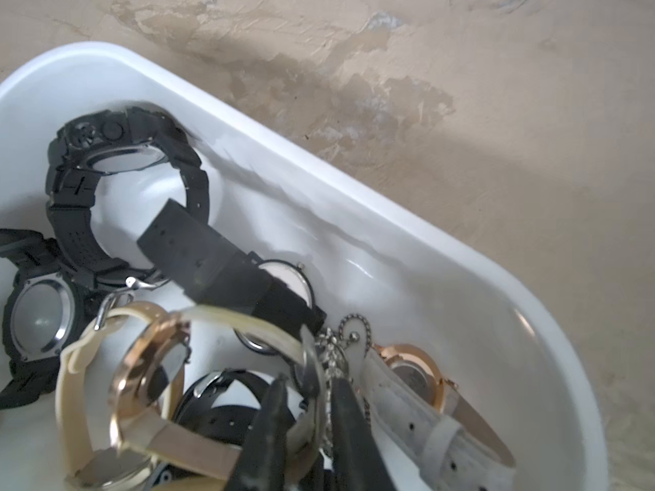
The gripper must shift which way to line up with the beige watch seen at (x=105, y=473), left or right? left
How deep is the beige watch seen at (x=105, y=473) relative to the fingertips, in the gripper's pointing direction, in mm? approx. 19 millimetres
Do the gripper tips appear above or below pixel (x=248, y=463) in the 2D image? above
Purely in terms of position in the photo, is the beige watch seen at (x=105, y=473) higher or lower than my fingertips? lower
